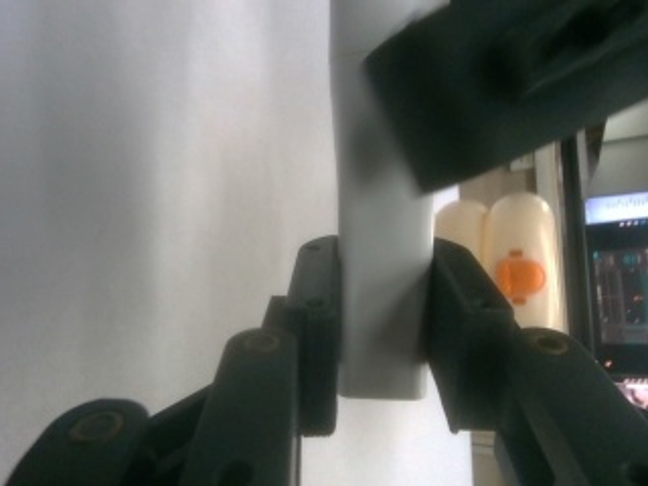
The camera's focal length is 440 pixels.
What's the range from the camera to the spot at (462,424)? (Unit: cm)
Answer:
Depth: 7.5 cm.
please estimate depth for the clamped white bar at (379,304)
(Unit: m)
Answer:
I'd say 0.088 m.
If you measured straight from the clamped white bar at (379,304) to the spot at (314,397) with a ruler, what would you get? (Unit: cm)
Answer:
My estimate is 2.3 cm.
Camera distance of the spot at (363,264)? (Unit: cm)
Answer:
Around 8.5 cm.
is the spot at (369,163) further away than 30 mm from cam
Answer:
yep
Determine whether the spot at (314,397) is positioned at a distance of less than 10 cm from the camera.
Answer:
yep
